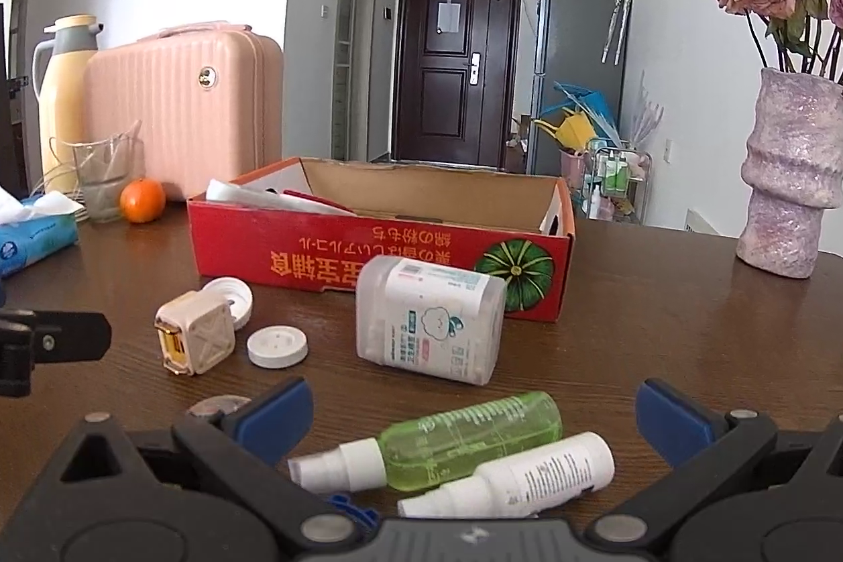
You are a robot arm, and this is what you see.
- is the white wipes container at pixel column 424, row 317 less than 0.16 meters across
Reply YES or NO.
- YES
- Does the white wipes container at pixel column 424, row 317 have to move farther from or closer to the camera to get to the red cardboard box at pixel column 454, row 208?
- farther
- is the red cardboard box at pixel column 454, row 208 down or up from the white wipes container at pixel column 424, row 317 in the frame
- up
